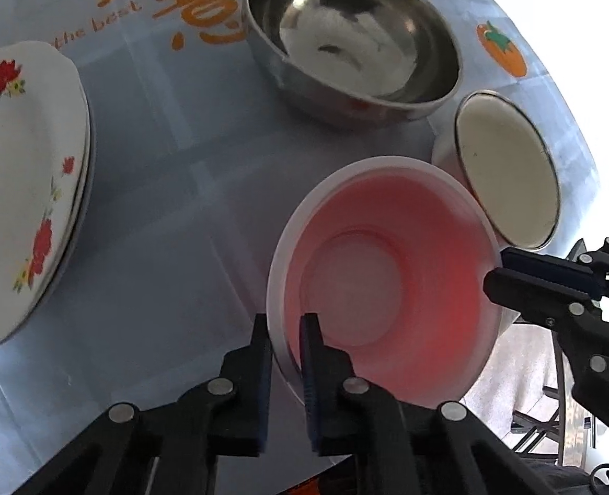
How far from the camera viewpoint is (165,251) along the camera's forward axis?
0.154 meters

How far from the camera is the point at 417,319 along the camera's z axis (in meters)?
0.165

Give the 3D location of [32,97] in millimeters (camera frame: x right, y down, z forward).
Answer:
(-153, -85, 117)

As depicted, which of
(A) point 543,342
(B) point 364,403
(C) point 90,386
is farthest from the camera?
(A) point 543,342

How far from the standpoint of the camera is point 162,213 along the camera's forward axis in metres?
0.156

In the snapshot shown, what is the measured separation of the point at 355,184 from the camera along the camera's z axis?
0.134m

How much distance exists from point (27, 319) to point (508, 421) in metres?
1.692

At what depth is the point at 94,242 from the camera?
145 mm

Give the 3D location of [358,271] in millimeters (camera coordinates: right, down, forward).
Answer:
(29, 13, 171)

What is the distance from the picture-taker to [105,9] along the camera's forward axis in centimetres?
16.0

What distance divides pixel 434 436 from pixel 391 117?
13.1 centimetres

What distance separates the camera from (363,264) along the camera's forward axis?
0.172m

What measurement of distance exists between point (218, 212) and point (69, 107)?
0.097 m

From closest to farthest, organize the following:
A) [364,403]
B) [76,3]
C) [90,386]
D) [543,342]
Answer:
[364,403]
[90,386]
[76,3]
[543,342]

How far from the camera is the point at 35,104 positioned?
0.119 m

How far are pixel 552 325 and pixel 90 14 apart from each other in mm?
348

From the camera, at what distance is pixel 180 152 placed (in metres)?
0.163

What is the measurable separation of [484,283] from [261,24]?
0.575ft

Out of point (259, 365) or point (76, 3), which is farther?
point (76, 3)

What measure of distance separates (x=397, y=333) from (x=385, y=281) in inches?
1.17

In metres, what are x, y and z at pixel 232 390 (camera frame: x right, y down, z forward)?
(-0.018, 0.037, 0.075)

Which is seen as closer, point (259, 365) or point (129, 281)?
point (259, 365)

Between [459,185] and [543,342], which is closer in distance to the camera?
[459,185]
